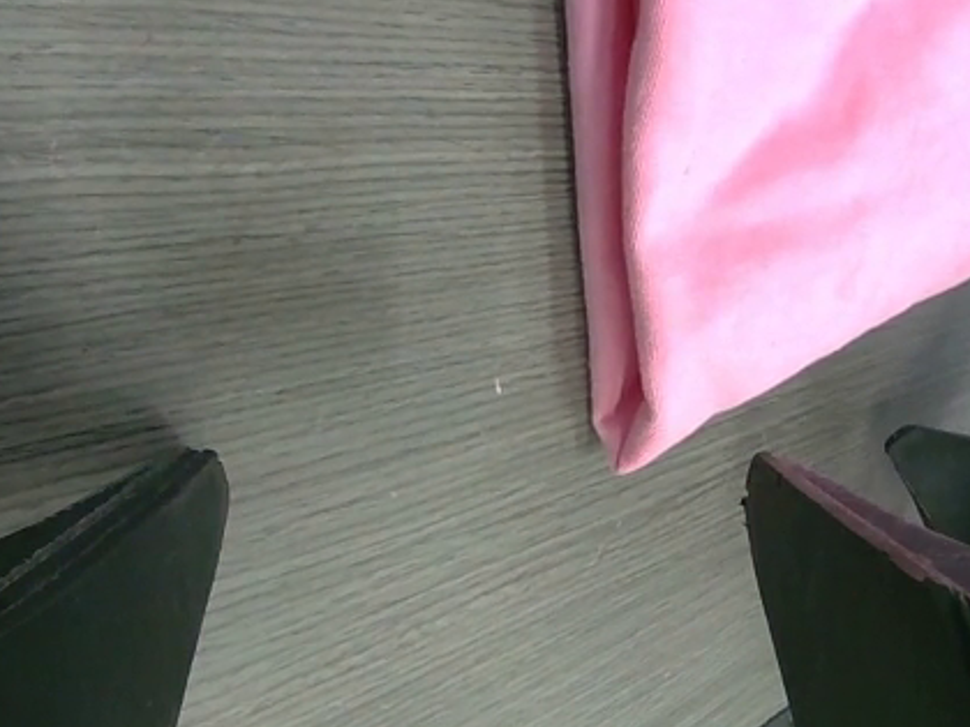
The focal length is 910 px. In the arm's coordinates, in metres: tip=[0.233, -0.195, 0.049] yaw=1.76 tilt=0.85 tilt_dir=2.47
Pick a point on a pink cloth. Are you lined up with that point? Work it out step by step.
Pink cloth: pixel (862, 63)
Going straight down, the gripper lands at: (358, 399)
Offset right in the image ≈ 0.125 m
Offset up in the image ≈ 0.059 m
Image right, in the arm's axes = (cos(yaw), sin(yaw)) = (cos(1.76), sin(1.76)) = (-0.188, 0.982)
Image up, in the arm's axes = (-sin(yaw), cos(yaw)) = (-0.982, -0.188)
Move = offset right × image right + offset up × image up = 0.125 × (-0.188, 0.982) + 0.059 × (-0.982, -0.188) = (-0.081, 0.112) m
Target = tip + move = (0.233, -0.195) + (-0.081, 0.112) = (0.152, -0.083) m
Length of the move = √((-0.081)² + 0.112²) = 0.138 m
Lined up (within 0.02 m)? 0.138 ≥ 0.02, so no
